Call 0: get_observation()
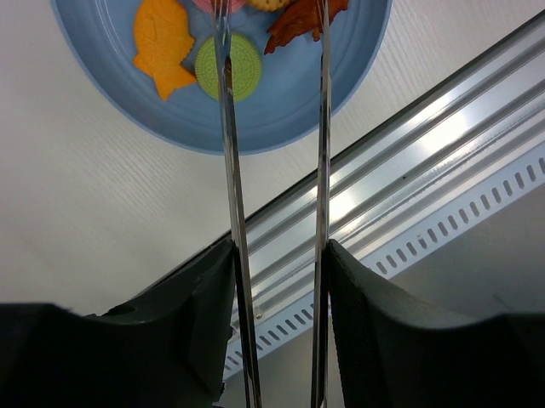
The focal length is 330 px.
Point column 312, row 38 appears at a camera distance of 224 mm.
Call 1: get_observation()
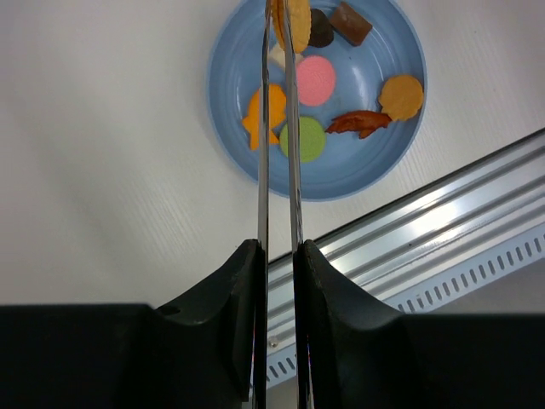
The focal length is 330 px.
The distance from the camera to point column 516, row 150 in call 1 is 344 mm.
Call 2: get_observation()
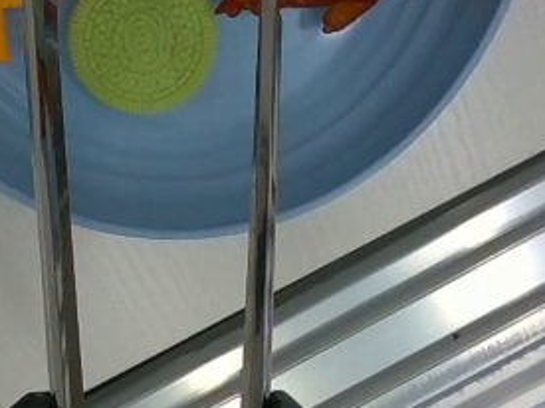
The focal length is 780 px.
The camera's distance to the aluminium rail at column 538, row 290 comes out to 311 mm.
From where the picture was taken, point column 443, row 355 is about 308 mm away.
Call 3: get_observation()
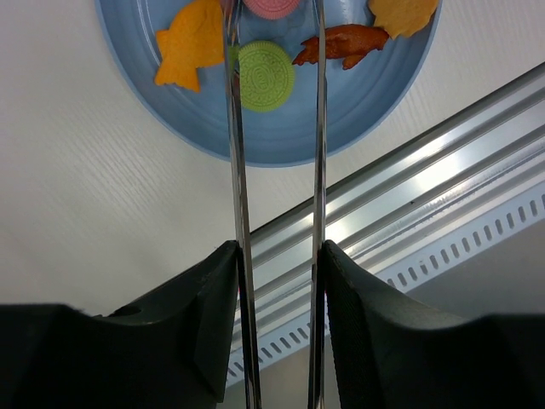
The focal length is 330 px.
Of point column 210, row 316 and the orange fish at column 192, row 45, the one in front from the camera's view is point column 210, row 316.
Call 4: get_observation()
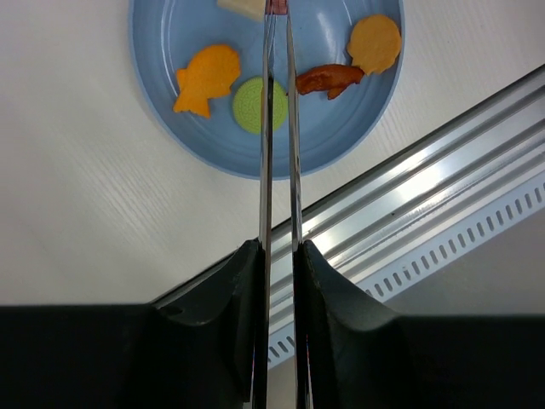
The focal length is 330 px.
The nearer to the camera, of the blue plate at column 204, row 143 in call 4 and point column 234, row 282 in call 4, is point column 234, row 282 in call 4.
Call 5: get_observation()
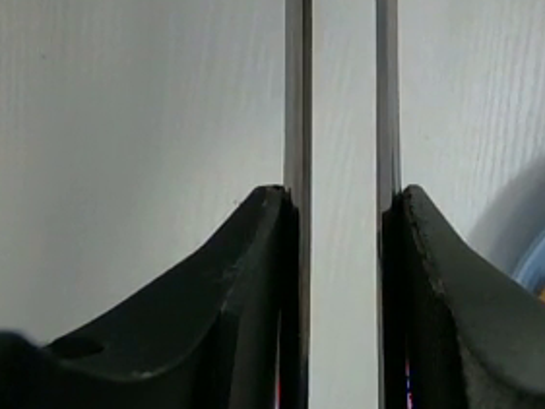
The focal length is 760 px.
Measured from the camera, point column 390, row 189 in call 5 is 338 mm away.
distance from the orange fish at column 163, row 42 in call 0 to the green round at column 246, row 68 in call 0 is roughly 54 mm
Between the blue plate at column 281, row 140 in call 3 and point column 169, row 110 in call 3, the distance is 79 mm.
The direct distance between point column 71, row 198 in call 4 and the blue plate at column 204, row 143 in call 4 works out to 128 mm.
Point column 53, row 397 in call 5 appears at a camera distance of 35 mm.
